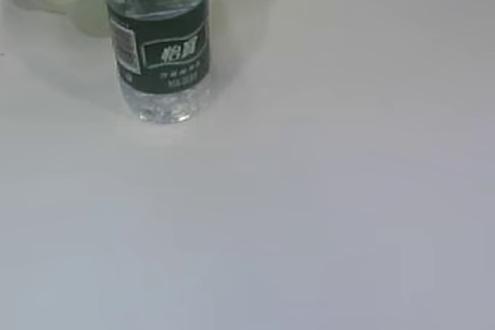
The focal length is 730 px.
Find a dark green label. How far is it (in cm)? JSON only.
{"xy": [163, 57], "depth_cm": 42.7}
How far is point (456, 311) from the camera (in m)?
0.375
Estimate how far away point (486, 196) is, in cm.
41.9
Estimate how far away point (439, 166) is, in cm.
43.5
